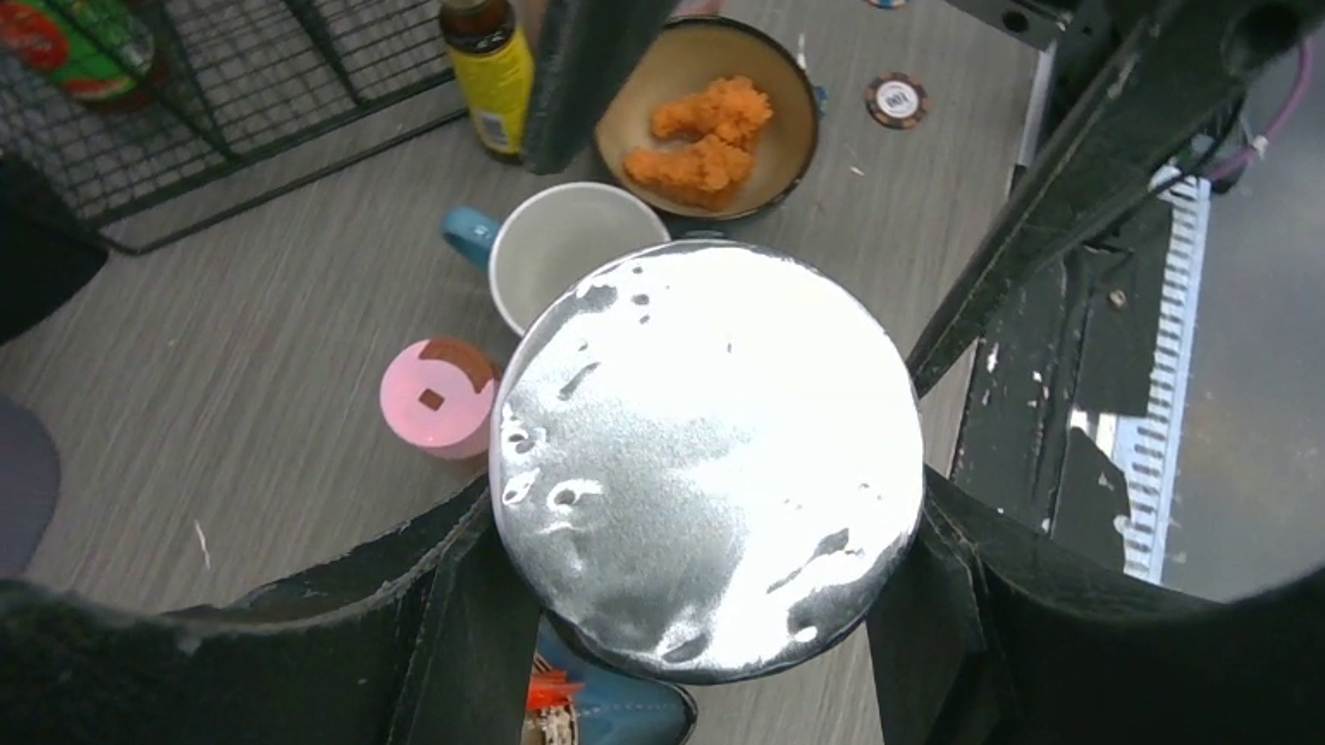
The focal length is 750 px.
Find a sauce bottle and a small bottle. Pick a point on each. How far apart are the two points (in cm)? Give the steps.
Sauce bottle: at (88, 49), depth ≈ 35.7 cm
Small bottle: at (489, 52), depth ≈ 35.4 cm
Gap across the image ≈ 19.6 cm
Depth gap = 35.7 − 35.4 = 0.3 cm
Distance = √(gap across the image² + depth gap²) = √(19.6² + 0.3²) = 19.6 cm
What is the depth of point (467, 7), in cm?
33.1
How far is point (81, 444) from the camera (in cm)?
39.0
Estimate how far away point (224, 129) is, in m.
0.44
